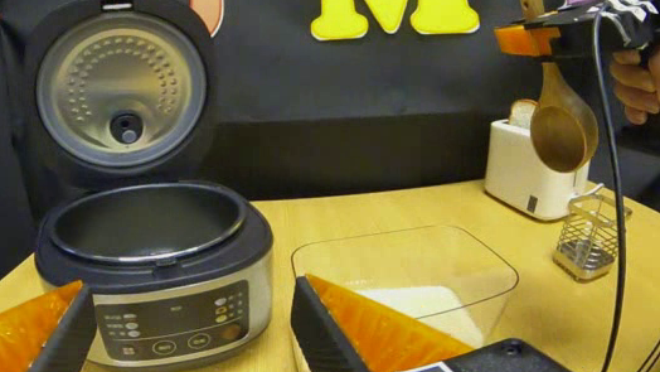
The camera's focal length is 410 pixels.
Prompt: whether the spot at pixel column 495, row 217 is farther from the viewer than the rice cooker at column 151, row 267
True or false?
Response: true

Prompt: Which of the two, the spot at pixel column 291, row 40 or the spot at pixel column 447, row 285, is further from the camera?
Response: The spot at pixel column 291, row 40, it's more distant.

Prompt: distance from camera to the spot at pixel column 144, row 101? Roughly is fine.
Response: Estimated at 42 centimeters.

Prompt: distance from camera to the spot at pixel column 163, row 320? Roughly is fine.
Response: The depth is 27 centimeters.

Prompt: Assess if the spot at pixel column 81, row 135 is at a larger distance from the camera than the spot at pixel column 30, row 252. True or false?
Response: false

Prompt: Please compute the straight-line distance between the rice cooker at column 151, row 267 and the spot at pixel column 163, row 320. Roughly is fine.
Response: Somewhere around 5 centimeters.

